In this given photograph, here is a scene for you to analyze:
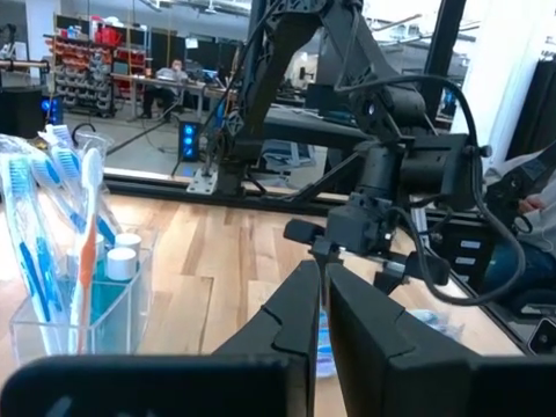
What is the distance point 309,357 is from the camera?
63 mm

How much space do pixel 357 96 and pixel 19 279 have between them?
17.44 inches

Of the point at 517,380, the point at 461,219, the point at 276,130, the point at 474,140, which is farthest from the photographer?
the point at 276,130

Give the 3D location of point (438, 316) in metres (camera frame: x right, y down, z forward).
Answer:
(0.205, 0.138, 0.470)

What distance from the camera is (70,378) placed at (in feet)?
0.117

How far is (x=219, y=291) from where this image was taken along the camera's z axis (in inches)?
18.56

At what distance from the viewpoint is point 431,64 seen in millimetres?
684

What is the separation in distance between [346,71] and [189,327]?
1.119ft

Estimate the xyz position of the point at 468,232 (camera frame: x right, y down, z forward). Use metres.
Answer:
(0.435, 0.054, 0.839)

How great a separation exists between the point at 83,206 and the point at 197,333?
0.554ft

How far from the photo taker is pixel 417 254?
0.393 m

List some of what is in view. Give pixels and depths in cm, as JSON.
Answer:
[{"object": "holder", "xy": [78, 302], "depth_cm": 29.4}]

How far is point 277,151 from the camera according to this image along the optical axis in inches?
134.18

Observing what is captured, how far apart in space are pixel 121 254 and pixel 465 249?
30.59 inches

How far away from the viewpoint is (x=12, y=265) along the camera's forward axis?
0.460m

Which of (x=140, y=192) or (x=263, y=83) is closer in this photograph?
(x=263, y=83)

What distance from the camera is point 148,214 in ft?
2.195

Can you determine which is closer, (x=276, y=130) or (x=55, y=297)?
(x=55, y=297)
